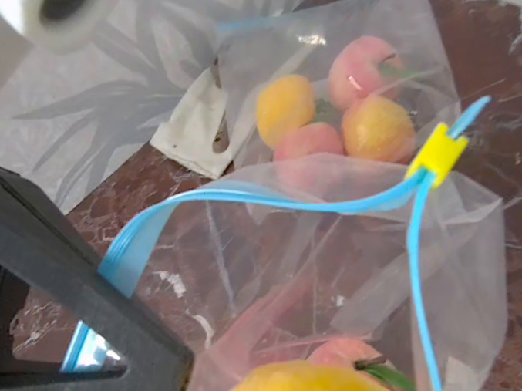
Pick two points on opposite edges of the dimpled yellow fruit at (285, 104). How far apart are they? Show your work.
True size ~ 6.9 cm
Edges: (257, 126), (311, 86)
Apparent size = sqrt((311 - 257)**2 + (126 - 86)**2) = 67 px
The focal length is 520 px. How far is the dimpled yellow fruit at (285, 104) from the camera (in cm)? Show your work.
Distance = focal length * true size / apparent size = 520 * 6.9 / 67 = 53.6 cm
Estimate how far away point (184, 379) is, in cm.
14.2
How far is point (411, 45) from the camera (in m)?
0.52
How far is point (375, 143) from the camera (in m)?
0.47
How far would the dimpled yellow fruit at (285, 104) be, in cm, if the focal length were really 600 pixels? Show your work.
Distance = focal length * true size / apparent size = 600 * 6.9 / 67 = 61.8 cm
